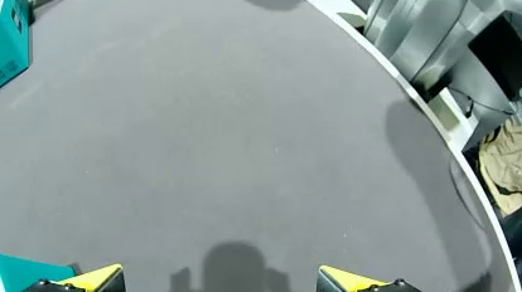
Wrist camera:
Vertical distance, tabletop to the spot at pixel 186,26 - 0 cm
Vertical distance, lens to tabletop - 30 cm
